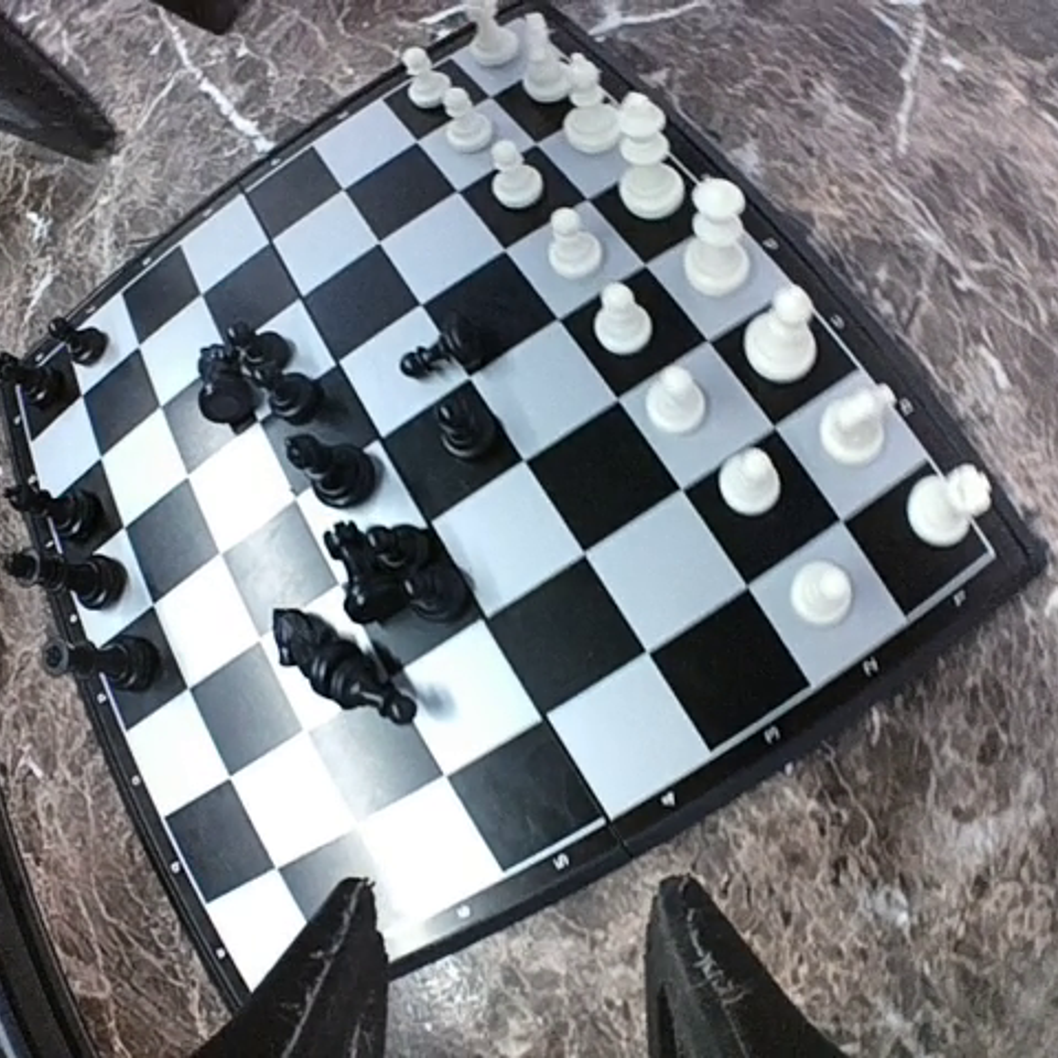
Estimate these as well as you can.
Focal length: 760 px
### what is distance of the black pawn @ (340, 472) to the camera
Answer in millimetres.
Maybe 217 millimetres.

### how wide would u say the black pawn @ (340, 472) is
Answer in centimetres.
Around 1.7 centimetres, I'd say.

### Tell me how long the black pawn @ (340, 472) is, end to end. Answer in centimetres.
My estimate is 2.5 centimetres.

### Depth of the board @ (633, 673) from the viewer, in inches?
I'd say 7.7 inches.

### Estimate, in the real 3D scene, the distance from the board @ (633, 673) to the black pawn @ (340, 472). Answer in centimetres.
They're about 10.1 centimetres apart.

